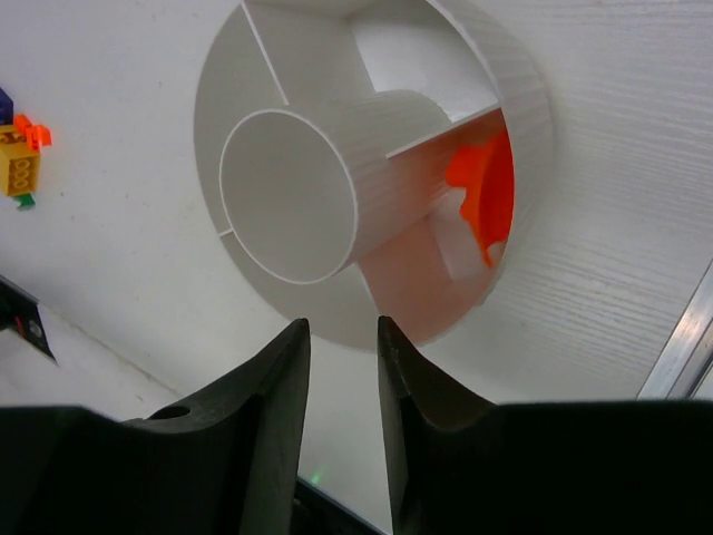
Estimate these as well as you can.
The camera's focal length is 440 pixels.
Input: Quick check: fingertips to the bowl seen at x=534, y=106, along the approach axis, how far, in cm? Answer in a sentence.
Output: Along the gripper's pointing direction, the bowl seen at x=534, y=106 lies ahead of the fingertips by 9 cm.
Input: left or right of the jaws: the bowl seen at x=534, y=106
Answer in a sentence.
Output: To center on the bowl seen at x=534, y=106, the arm must translate right.
